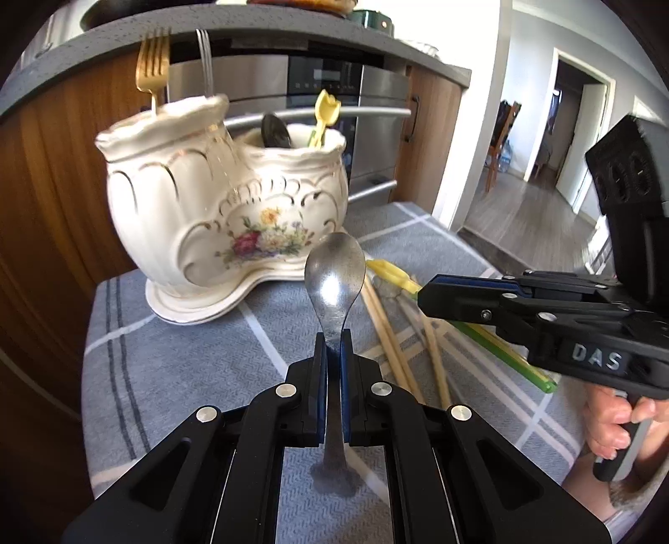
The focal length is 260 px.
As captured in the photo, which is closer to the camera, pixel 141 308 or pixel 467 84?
pixel 141 308

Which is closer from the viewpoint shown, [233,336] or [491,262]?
[233,336]

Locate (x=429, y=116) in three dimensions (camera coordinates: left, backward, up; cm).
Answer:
(-31.1, -68.8, 52.3)

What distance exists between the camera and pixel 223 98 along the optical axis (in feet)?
0.35

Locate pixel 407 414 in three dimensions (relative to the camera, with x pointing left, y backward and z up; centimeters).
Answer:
(-2.2, -6.6, -4.1)

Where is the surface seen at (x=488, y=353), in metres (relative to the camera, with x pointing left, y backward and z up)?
(-0.129, -0.181, -0.064)

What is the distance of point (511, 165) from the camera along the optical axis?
102.25 inches

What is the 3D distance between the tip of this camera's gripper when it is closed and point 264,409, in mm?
65

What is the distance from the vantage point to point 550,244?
1386mm

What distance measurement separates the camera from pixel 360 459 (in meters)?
0.12

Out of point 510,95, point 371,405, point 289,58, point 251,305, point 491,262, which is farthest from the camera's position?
point 510,95

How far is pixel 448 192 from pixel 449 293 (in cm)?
110.2

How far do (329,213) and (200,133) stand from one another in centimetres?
9.9

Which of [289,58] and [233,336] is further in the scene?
[289,58]

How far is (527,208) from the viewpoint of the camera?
5.906 ft

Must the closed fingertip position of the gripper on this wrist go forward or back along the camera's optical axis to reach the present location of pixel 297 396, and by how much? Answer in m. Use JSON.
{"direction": "back", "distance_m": 0.054}

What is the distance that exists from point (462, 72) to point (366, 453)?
43.28 inches

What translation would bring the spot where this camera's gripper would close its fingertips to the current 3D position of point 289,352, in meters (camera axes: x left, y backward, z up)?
(0.032, -0.044, -0.019)

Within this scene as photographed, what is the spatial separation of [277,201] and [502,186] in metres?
2.76

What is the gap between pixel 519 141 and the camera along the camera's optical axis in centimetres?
232.8

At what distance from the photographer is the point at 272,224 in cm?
15.9

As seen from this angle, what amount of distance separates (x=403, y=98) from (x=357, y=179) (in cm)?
27.1

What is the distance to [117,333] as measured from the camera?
16.0 centimetres

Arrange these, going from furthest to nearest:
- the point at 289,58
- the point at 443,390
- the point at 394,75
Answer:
the point at 394,75 → the point at 289,58 → the point at 443,390

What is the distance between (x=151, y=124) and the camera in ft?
0.26

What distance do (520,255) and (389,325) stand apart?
147.8 cm

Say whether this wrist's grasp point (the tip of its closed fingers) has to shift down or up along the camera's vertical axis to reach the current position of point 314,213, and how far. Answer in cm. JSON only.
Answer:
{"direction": "up", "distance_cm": 7.6}
